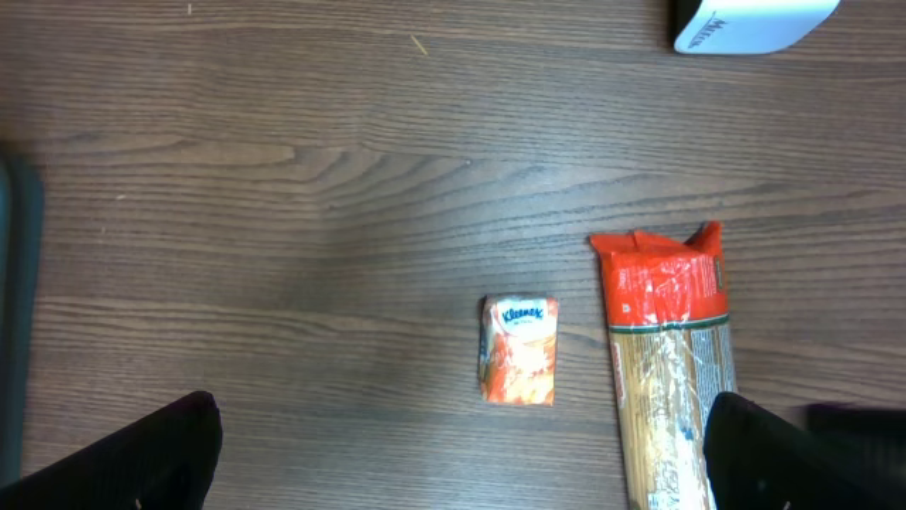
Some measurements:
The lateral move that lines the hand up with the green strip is 160 mm to the right.
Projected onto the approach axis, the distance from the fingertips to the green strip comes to 196 mm.
